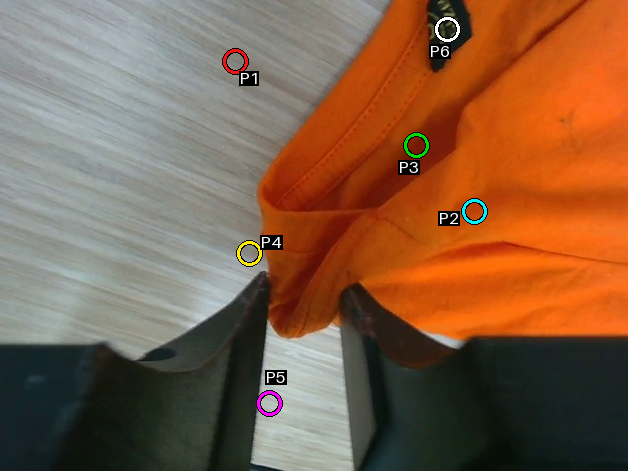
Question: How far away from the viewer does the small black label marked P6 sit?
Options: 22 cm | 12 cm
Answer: 12 cm

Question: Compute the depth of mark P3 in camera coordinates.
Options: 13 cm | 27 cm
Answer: 13 cm

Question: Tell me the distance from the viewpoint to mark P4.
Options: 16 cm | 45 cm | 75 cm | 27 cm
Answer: 16 cm

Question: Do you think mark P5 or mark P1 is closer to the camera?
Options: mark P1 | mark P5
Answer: mark P1

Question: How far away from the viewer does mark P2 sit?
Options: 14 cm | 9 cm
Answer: 14 cm

